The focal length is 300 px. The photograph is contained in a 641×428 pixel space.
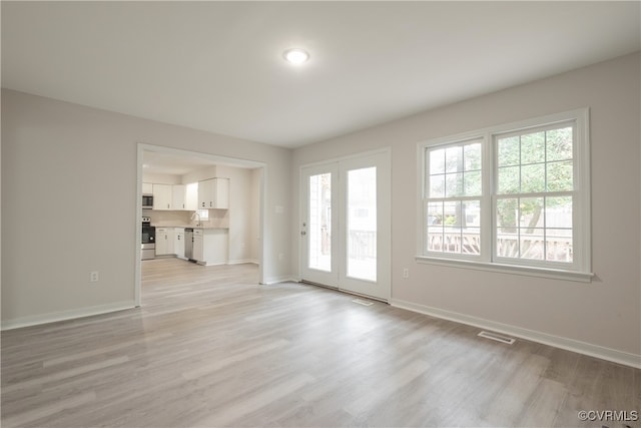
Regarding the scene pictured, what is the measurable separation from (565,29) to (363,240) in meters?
3.30

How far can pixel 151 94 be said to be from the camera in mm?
3455

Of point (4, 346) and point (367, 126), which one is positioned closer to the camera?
point (4, 346)

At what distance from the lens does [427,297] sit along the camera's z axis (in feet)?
12.8

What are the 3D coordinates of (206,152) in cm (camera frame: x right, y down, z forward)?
(-183, -98, 488)

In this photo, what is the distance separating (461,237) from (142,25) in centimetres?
375

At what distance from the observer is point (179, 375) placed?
91.4 inches

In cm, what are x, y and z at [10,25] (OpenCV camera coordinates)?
(-227, -138, 222)

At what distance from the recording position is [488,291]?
133 inches

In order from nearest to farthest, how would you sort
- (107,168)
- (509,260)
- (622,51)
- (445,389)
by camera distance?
(445,389) → (622,51) → (509,260) → (107,168)

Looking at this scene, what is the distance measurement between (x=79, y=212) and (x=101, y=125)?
115cm

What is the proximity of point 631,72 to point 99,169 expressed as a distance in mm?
5654

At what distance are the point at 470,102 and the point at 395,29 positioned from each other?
5.81ft

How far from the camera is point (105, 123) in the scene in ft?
12.9

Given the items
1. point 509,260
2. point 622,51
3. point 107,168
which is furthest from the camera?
point 107,168

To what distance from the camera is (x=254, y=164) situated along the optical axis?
559 centimetres

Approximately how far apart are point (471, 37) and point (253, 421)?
3.08 metres

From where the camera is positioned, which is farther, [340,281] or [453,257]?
[340,281]

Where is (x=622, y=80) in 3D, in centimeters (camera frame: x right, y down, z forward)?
(260, -114, 261)

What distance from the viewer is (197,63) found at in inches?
109

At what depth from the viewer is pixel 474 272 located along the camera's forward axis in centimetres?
349

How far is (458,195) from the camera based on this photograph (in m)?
3.72

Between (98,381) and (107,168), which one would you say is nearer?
(98,381)
